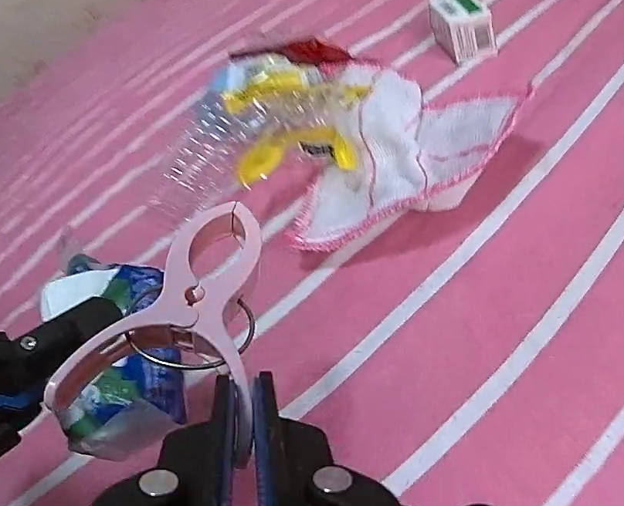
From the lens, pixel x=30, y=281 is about 41 centimeters away.
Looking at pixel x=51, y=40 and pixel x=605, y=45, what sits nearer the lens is pixel x=605, y=45.
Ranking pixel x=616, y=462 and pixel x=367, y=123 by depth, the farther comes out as pixel x=367, y=123.
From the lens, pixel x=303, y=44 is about 37 centimeters away.
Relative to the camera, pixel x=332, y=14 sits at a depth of 55 centimeters.
